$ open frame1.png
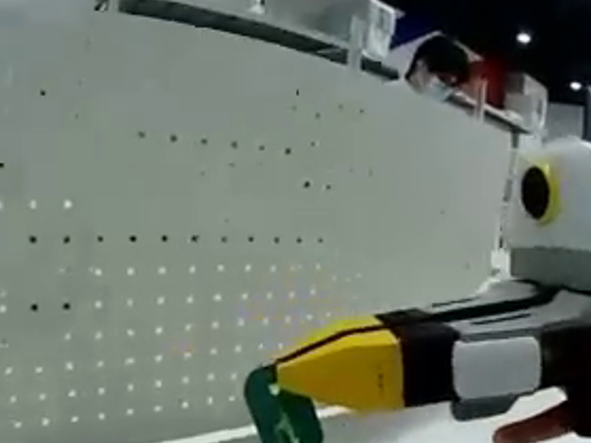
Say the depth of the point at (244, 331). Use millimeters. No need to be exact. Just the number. 397
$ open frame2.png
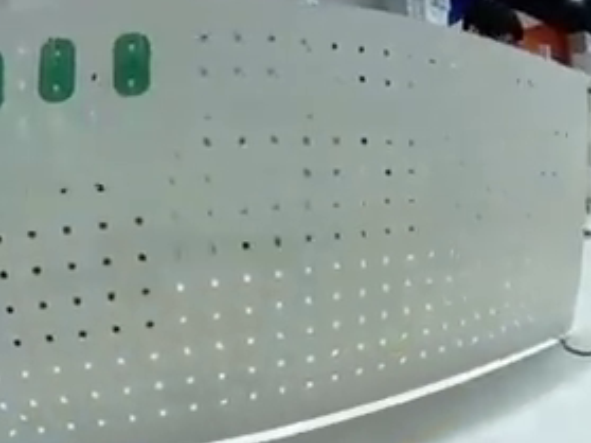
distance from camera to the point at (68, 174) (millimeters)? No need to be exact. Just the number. 275
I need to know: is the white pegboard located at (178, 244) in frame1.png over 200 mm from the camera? yes
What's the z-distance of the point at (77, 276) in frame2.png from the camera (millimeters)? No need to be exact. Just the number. 285
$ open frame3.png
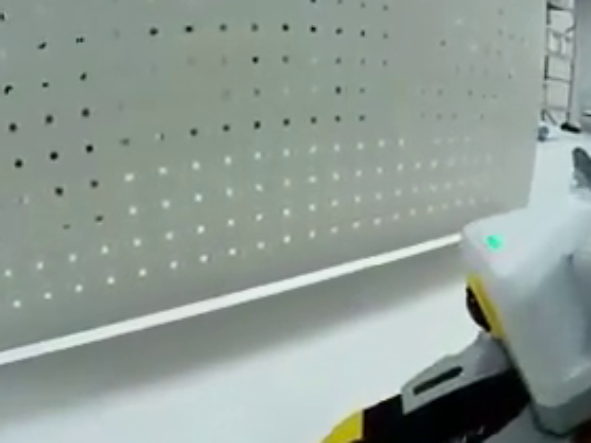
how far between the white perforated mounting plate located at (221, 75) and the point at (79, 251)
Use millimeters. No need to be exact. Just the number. 167
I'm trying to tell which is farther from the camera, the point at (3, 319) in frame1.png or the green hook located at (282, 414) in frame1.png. point at (3, 319) in frame1.png
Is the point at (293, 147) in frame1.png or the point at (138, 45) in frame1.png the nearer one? point at (138, 45) in frame1.png
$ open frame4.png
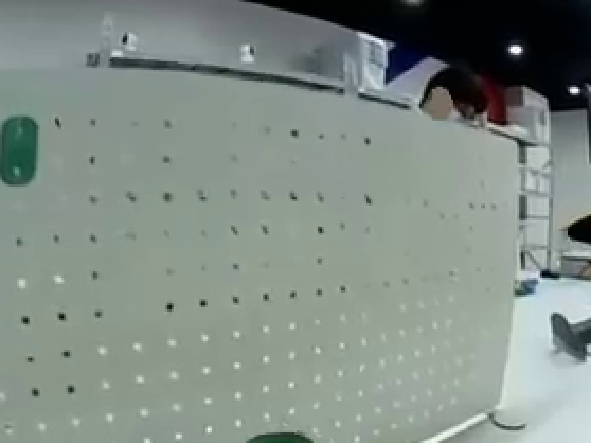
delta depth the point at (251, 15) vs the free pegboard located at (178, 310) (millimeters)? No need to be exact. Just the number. 2771
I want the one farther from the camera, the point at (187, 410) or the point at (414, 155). point at (414, 155)
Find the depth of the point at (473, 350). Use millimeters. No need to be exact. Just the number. 499
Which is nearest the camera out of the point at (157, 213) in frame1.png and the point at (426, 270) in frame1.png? point at (157, 213) in frame1.png
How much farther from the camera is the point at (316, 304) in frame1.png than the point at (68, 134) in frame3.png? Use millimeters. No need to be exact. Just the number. 165
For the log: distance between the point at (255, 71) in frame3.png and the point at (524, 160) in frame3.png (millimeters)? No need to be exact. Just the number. 408
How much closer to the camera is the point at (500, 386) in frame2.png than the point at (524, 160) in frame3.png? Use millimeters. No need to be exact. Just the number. 118
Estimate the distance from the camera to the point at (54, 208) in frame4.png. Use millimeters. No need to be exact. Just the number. 259
